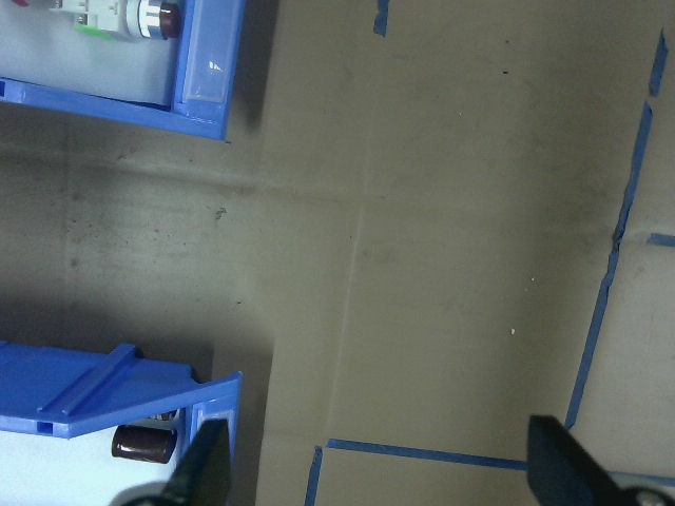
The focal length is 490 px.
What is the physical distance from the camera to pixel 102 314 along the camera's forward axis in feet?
1.462

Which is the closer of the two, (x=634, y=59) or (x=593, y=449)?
(x=634, y=59)

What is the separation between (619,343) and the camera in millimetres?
460

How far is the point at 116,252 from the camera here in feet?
1.425

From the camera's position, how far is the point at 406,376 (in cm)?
46.3

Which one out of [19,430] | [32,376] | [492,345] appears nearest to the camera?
[19,430]

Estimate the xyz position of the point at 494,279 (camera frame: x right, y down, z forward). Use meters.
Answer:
(0.139, 0.025, 0.446)

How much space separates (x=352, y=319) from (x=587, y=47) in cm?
30.8

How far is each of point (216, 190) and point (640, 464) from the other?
0.493m

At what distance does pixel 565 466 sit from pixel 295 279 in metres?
0.337

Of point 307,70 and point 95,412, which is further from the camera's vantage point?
point 307,70

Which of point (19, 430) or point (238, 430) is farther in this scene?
point (238, 430)

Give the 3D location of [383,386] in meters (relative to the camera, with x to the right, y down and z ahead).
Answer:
(0.040, 0.128, 0.464)

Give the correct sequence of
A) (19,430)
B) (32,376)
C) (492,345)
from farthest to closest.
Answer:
(492,345)
(32,376)
(19,430)

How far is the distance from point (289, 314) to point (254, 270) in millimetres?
52

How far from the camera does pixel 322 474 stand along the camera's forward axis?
48.2 centimetres

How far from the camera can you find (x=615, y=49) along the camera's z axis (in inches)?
16.05

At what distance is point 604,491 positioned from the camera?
10.9 centimetres

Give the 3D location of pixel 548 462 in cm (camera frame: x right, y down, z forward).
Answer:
(5.6, 5.7, 13.1)

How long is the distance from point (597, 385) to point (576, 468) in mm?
408

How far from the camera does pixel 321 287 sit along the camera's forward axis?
444 mm

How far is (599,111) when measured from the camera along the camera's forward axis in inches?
16.45

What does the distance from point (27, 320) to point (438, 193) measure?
390 mm
